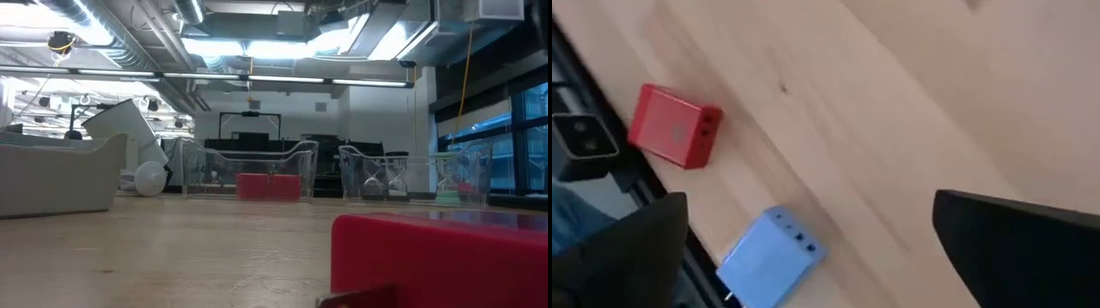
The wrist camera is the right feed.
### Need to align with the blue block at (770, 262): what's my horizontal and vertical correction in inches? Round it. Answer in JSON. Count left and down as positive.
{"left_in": 1, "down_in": 4}

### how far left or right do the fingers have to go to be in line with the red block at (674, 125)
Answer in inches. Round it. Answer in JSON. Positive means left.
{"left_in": 3}

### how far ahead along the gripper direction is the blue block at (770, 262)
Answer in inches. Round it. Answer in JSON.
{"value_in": 4}

